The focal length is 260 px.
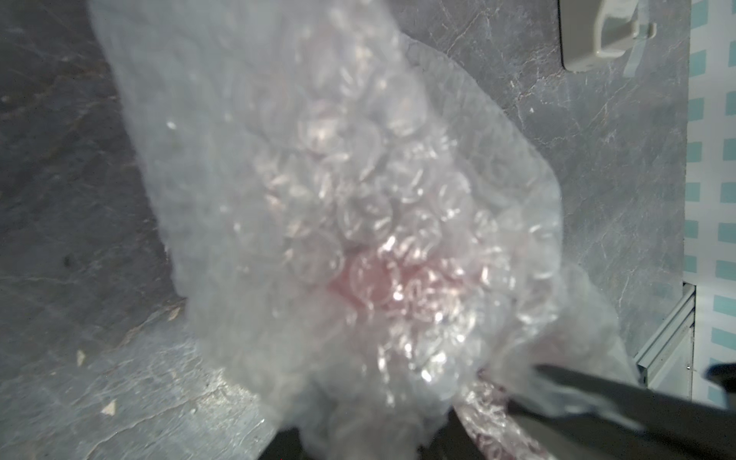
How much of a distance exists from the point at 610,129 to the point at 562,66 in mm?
107

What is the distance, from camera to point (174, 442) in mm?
118

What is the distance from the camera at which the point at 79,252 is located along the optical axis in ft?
0.322

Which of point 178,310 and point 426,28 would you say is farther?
point 426,28

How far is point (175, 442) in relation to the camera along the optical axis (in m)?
0.119

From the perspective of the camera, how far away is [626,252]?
316 millimetres

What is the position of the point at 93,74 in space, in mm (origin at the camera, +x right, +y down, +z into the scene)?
(-102, -52, 95)

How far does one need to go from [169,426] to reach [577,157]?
0.351 m

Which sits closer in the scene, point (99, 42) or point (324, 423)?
point (324, 423)

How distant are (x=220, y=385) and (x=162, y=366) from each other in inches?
1.05

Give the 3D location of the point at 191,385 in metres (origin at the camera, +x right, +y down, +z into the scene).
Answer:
(-0.083, 0.070, 0.119)

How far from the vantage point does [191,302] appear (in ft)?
0.374

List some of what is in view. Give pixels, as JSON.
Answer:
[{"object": "mug", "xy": [369, 286]}]

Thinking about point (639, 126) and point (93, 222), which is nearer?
point (93, 222)

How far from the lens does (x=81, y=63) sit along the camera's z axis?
0.305 ft

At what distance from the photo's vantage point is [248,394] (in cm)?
13.0

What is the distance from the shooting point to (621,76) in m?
0.273

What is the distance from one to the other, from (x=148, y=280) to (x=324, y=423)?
97 mm
